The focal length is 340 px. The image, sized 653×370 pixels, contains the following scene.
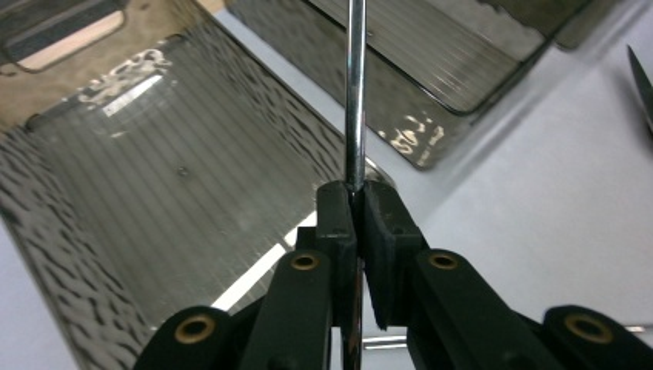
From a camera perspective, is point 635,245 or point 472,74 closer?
point 635,245

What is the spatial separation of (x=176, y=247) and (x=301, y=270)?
0.189m

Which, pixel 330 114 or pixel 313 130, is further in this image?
pixel 330 114

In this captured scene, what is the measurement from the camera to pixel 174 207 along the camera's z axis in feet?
0.788

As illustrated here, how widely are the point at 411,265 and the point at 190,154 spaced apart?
0.741 ft

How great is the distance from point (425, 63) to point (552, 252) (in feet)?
0.591

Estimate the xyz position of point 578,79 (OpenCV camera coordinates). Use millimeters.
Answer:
(222, -93, 292)

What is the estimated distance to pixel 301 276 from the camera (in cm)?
6.7

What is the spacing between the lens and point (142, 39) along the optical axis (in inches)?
11.45

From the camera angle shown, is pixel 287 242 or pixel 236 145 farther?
pixel 236 145

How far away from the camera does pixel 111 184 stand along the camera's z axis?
9.74 inches

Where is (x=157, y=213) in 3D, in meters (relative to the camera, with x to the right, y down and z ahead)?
(-0.120, 0.020, 0.238)

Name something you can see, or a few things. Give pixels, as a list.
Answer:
- thin silver metal chopstick [354, 93]

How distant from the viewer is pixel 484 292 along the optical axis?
0.199 ft

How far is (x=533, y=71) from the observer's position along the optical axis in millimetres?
295

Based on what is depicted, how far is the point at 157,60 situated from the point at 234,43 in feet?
0.414

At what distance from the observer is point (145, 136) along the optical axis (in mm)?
264

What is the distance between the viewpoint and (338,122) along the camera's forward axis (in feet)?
0.894
